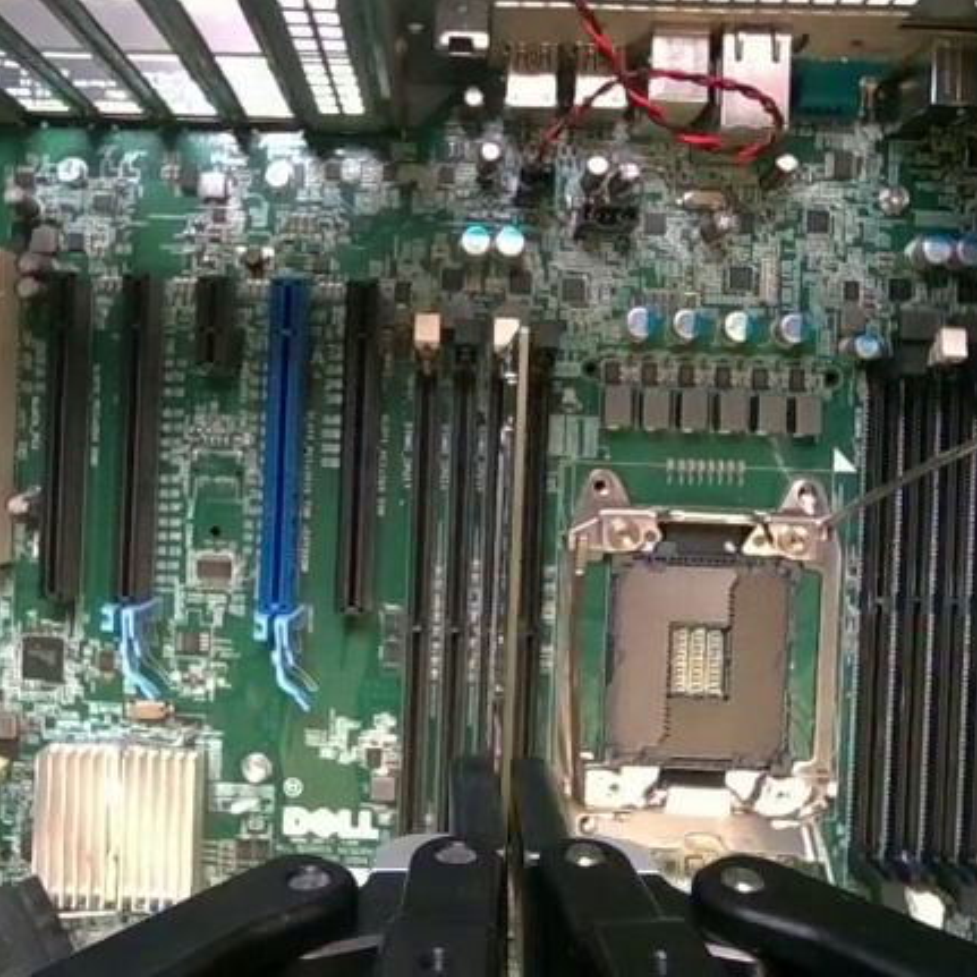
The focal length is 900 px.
**Question:** Which half of a non-mirrored copy of this photo contains the part of the motherboard at (318, 472), left or right?
**Answer:** left

**Question:** If the robot shifts sideways to the camera's left, does it go toward or away from the motherboard at (318, 472)?
**Answer:** toward

**Question:** If the square processor socket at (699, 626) were nudged away from the picture's centre line, which way would it travel, left or right?
**Answer:** right

